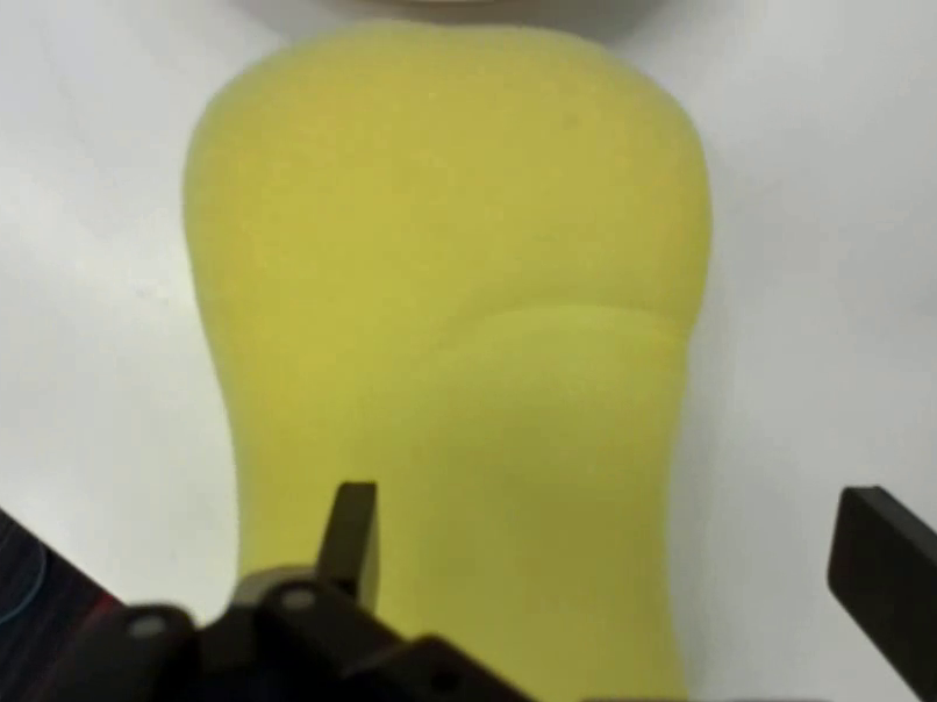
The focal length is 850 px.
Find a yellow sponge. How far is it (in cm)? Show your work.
Position in the image: (450, 205)
Edges: (212, 350), (684, 376)
Size in the image = √((684 - 212)² + (376 - 350)²) = 473 px
True size ≈ 11.0 cm
Distance from the camera = focal length × true size / size in the image = 850 × 11.0 / 473 = 19.8 cm
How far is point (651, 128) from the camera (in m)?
0.192
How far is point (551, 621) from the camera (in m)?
0.195
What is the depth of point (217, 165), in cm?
18.8
